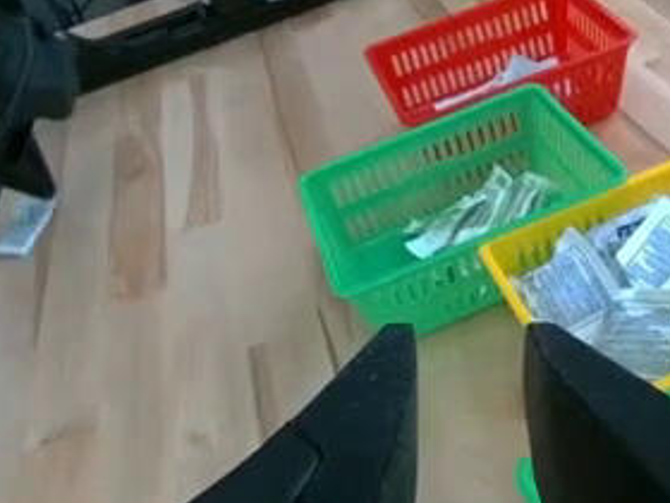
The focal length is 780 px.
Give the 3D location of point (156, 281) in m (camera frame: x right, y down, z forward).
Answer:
(-0.110, 0.018, 0.502)

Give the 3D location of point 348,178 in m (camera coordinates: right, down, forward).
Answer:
(0.008, -0.041, 0.437)

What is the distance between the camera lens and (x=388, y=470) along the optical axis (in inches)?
2.74

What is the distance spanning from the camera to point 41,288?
53.6 centimetres

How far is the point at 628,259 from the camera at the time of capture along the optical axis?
31.1 cm

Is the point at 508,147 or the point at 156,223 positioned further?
the point at 156,223

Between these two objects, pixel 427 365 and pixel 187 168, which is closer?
pixel 427 365

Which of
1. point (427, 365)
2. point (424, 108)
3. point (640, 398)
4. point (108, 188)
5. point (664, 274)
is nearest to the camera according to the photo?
point (640, 398)

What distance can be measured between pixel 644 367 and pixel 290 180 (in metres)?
0.299

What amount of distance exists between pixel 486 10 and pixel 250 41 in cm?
26.6

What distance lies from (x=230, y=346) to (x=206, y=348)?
14 mm

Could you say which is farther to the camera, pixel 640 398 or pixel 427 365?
pixel 427 365

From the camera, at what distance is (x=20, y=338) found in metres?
0.504

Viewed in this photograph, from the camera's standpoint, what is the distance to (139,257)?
526 mm

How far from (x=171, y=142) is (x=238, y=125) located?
5.6cm

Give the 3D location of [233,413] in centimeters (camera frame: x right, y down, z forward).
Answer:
(-5.0, 8.1, 40.3)

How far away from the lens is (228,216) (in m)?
0.528

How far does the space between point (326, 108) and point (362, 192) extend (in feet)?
0.544

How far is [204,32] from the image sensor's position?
0.726 meters

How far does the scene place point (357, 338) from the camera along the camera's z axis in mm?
411

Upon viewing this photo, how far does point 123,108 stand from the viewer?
2.275 ft

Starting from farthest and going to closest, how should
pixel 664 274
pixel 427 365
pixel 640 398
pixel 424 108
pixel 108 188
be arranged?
pixel 108 188, pixel 424 108, pixel 427 365, pixel 664 274, pixel 640 398

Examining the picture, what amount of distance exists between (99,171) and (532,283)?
408 millimetres
